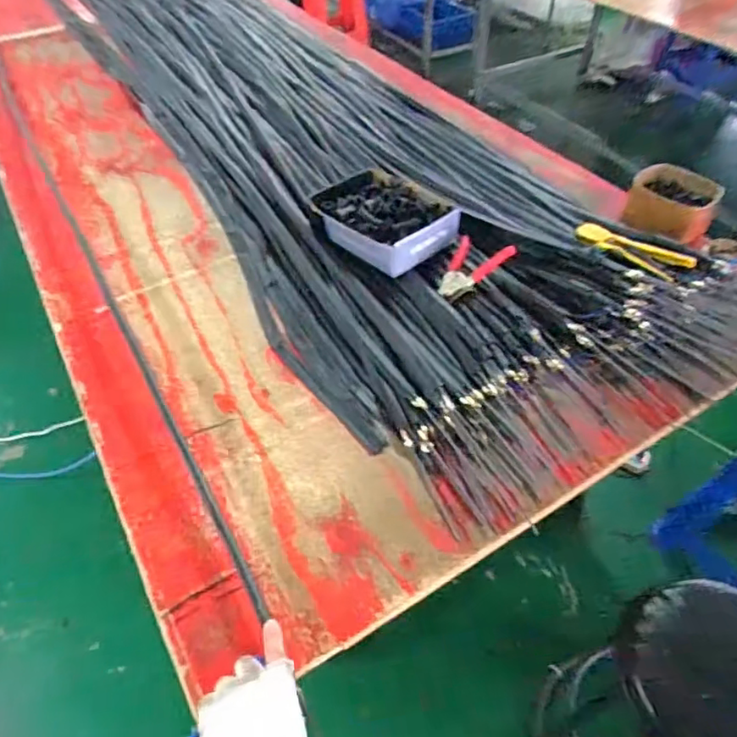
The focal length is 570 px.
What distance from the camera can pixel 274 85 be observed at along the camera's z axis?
168.2cm

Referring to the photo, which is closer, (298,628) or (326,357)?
(298,628)

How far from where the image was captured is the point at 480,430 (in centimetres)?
82.7

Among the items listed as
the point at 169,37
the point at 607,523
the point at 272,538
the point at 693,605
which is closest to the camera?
the point at 272,538

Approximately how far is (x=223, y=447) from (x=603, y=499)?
1.366m

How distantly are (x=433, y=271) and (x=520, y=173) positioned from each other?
490 mm

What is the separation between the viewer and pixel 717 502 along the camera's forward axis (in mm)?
1455

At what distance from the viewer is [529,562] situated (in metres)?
1.481

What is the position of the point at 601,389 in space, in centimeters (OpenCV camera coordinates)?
(36.7, 3.3, 89.1)

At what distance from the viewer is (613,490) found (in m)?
1.765

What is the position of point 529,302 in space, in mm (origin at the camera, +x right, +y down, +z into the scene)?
(280, -114, 988)

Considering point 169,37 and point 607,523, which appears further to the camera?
point 169,37

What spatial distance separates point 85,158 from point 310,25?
105.4 centimetres

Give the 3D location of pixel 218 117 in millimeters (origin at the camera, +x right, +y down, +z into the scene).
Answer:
(-421, -703, 1587)

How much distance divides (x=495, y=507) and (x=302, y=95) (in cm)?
134.6

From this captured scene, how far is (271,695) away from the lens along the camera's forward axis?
0.563m

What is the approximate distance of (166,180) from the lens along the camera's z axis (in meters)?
1.385

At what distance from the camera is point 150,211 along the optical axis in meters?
1.294

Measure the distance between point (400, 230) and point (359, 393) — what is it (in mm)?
344

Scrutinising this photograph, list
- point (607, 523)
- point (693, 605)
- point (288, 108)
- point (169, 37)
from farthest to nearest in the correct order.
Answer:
point (169, 37), point (607, 523), point (288, 108), point (693, 605)

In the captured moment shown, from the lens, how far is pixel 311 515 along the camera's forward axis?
30.73 inches

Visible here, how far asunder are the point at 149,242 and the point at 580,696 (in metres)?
1.273

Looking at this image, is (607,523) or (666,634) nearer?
(666,634)
